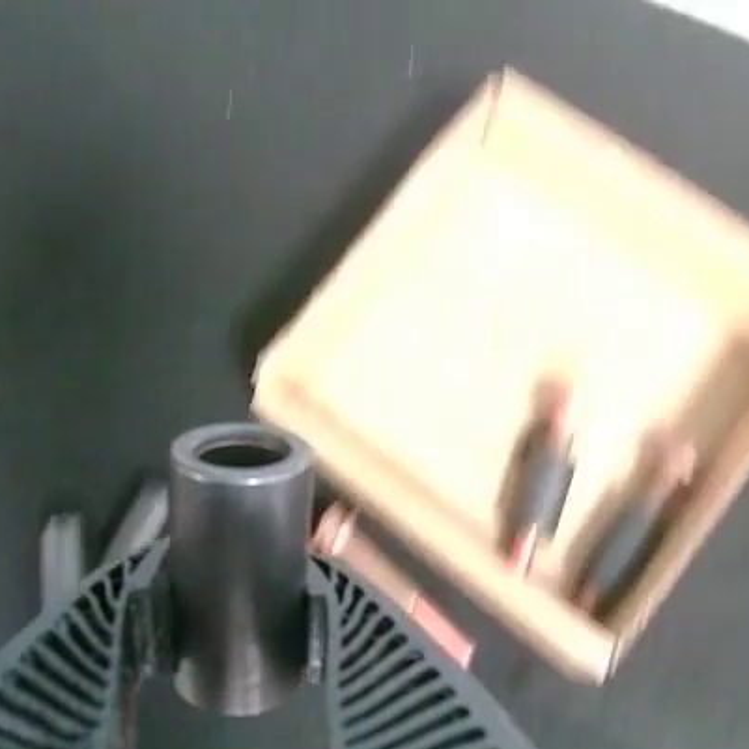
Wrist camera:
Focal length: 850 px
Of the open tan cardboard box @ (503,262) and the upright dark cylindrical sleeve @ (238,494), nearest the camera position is the upright dark cylindrical sleeve.
